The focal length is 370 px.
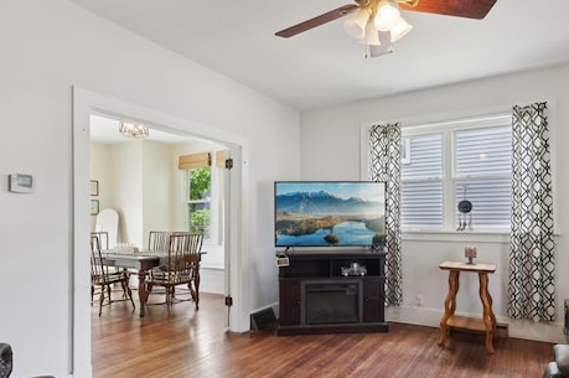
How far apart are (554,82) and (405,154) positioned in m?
1.55

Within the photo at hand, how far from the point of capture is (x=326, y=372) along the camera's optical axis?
275 centimetres

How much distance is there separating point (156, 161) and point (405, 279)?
4.84 m

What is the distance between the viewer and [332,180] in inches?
183

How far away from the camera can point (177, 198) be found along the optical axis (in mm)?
6882

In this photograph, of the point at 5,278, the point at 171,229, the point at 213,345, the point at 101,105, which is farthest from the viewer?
the point at 171,229

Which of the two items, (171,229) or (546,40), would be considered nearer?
(546,40)

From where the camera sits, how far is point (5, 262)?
2174mm

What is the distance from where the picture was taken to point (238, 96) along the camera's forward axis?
397 centimetres

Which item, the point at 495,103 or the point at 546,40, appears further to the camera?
the point at 495,103

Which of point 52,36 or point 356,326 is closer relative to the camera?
point 52,36

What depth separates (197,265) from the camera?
508 centimetres

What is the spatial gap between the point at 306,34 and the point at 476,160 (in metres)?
2.27

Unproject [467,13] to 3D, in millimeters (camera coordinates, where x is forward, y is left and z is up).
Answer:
(1950, -979, 930)

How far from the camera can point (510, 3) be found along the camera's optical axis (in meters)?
2.39

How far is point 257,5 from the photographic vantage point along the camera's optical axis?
2.54 metres

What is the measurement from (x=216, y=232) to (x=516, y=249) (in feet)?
14.5

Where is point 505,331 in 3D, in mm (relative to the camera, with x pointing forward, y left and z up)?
(3384, -2184, -1410)

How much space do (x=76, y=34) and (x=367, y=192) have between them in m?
2.87

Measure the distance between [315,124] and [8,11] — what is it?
3.25 metres

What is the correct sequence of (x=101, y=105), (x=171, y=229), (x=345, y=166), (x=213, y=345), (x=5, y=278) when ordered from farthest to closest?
(x=171, y=229) → (x=345, y=166) → (x=213, y=345) → (x=101, y=105) → (x=5, y=278)

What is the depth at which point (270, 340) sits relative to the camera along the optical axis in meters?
3.56

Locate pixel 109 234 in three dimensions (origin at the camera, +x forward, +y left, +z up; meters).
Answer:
(6.74, 3.09, -0.84)
